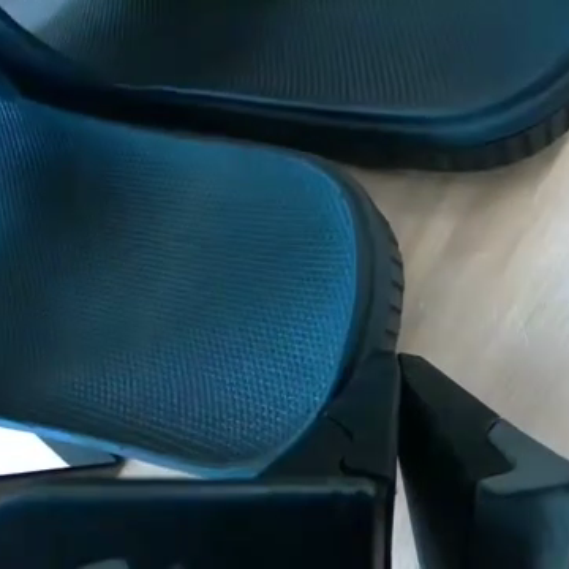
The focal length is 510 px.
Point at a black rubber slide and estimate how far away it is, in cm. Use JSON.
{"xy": [125, 282], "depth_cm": 13.3}
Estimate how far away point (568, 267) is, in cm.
13.1
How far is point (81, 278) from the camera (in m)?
0.14
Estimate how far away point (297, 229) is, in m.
0.12
